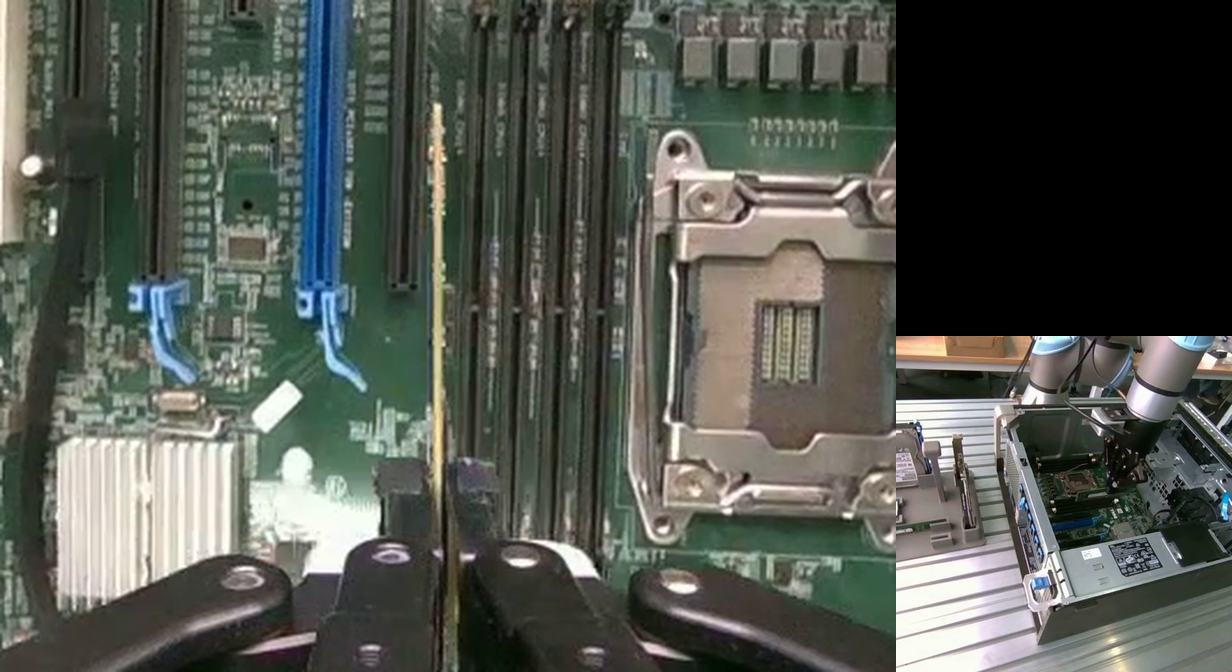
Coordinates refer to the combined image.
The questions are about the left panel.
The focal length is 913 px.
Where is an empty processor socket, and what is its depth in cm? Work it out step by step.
Pixel: (788, 336)
Opposite edges: (783, 515), (793, 171)
Size in the image = √((793 − 783)² + (515 − 171)²) = 344 px
True size ≈ 8.4 cm
Depth = focal length × true size ÷ size in the image = 913 × 8.4 ÷ 344 = 22.3 cm
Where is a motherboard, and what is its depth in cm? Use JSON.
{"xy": [255, 178], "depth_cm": 23.2}
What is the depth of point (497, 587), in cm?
10.3
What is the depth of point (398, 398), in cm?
23.1
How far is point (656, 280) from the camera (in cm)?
22.6
